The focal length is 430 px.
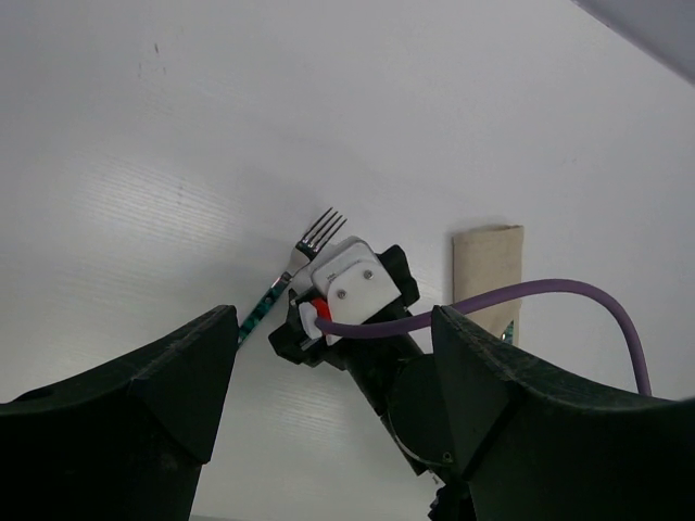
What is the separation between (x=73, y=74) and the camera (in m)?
0.361

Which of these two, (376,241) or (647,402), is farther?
(376,241)

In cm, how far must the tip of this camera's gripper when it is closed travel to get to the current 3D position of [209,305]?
28.7

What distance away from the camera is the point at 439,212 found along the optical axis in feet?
1.598

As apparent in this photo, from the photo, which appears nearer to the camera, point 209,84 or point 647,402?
point 647,402

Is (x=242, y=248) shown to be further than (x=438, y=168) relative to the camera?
No

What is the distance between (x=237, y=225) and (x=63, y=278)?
155 millimetres

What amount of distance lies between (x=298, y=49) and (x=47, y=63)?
220mm

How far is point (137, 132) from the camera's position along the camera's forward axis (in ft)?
1.246

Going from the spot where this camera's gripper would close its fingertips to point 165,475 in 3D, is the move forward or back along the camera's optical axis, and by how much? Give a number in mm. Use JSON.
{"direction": "back", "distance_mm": 57}

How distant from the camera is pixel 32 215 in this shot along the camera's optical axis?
1.163 ft

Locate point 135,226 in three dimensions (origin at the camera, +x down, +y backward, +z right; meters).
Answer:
(-0.036, -0.382, -0.195)

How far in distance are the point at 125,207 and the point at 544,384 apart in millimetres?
391

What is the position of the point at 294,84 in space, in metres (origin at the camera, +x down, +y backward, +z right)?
(-0.184, -0.426, -0.056)

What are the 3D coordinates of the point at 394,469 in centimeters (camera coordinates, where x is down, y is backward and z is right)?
(22.9, -47.6, 5.0)

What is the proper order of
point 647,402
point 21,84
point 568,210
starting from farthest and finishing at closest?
point 568,210 > point 21,84 > point 647,402

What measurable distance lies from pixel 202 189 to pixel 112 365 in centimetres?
33.4

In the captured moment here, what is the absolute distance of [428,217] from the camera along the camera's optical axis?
482 mm

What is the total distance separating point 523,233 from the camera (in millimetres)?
497

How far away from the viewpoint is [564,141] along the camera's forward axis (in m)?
0.545

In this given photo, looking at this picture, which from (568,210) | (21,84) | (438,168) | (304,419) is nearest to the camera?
(21,84)

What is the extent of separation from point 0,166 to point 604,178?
2.205 ft

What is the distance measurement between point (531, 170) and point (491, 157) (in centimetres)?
6.2

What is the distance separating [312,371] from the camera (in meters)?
0.440

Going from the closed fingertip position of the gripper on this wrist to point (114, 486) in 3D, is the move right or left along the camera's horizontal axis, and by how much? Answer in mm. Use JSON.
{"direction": "left", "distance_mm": 35}

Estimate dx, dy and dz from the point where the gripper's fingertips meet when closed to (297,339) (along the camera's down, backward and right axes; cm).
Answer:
(3.7, -16.2, -3.3)

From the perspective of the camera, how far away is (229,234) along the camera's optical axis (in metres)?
0.410
